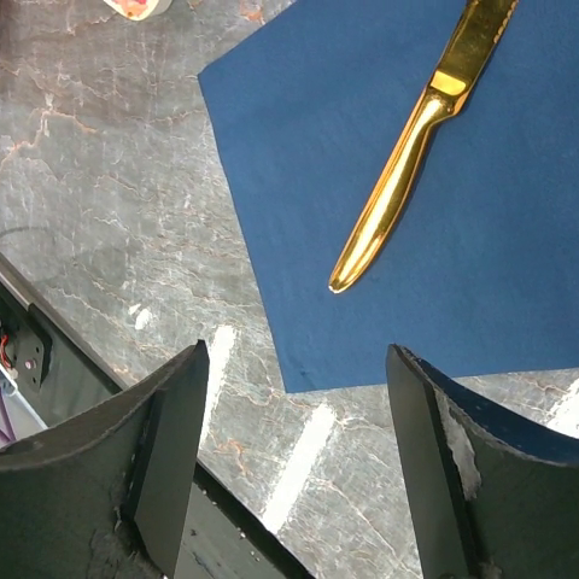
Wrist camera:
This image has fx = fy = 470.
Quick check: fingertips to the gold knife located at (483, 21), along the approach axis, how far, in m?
0.123 meters forward.
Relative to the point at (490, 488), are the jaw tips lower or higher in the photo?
The jaw tips are higher in the photo.
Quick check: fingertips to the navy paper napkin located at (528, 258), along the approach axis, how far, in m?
0.057 meters forward.
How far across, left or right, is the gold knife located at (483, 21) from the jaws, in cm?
For the gold knife located at (483, 21): 7.5 centimeters to the right.
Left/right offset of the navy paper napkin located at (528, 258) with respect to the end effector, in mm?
Should be 97 millimeters to the right.
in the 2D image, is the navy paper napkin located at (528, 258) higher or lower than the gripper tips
The navy paper napkin located at (528, 258) is higher in the 2D image.
